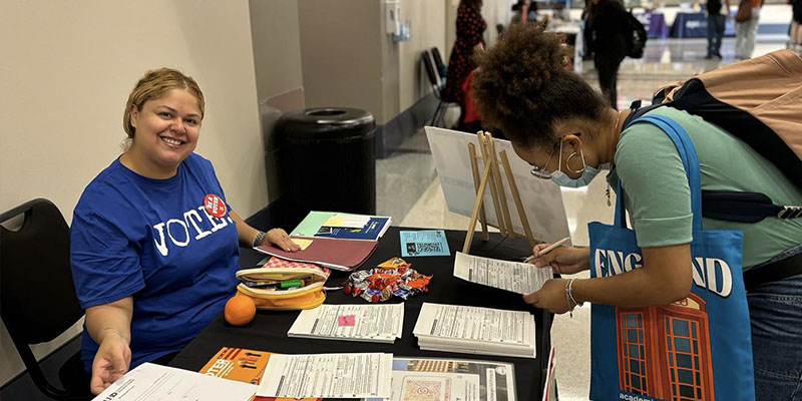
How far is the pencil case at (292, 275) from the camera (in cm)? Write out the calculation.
Edges: (237, 277), (328, 277)
True size: about 23.8 cm
Size in pixels = 328 - 237 = 91 px
Focal length: about 560 px
Distance from the camera = focal length * true size / size in pixels = 560 * 23.8 / 91 = 146.5 cm
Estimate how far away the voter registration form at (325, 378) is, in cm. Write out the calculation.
Edges: (262, 376), (391, 375)
True size: about 26.5 cm
Size in pixels = sqrt((391 - 262)^2 + (376 - 375)^2) = 129 px
Distance from the camera = focal length * true size / size in pixels = 560 * 26.5 / 129 = 115.0 cm
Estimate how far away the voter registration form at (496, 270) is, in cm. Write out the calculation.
Edges: (454, 262), (551, 278)
True size: about 27.9 cm
Size in pixels = sqrt((551 - 454)^2 + (278 - 262)^2) = 98 px
Distance from the camera = focal length * true size / size in pixels = 560 * 27.9 / 98 = 159.4 cm
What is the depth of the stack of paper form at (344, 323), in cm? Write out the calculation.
Edges: (293, 323), (403, 323)
True size: about 26.6 cm
Size in pixels = 403 - 293 = 110 px
Distance from the camera = focal length * true size / size in pixels = 560 * 26.6 / 110 = 135.4 cm
